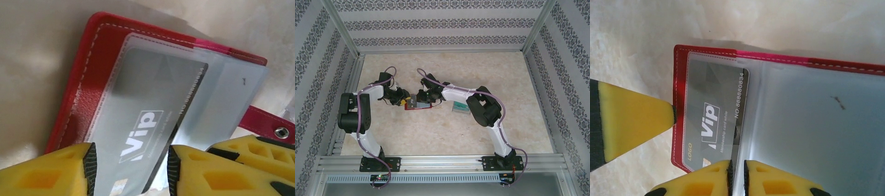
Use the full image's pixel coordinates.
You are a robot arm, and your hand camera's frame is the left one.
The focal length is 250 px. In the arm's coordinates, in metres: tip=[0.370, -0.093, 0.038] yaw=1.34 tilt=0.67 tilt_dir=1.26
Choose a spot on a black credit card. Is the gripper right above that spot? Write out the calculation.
Black credit card: pixel (147, 107)
Where the gripper would land: (110, 132)
Error right in the image ≈ 0.019 m
Error up in the image ≈ 0.005 m
Image right, in the arm's axes = (cos(yaw), sin(yaw)) = (cos(1.34), sin(1.34)) = (0.229, 0.973)
Image up, in the arm's axes = (-sin(yaw), cos(yaw)) = (-0.973, 0.229)
Move = error right × image right + error up × image up = 0.019 × (0.229, 0.973) + 0.005 × (-0.973, 0.229) = (-0.001, 0.020) m
New position = tip + move = (0.370, -0.093) + (-0.001, 0.020) = (0.369, -0.073) m
Distance to move = √((-0.001)² + 0.020²) = 0.02002 m
Lined up (within 0.02 m)? 0.02002 ≥ 0.02, so no
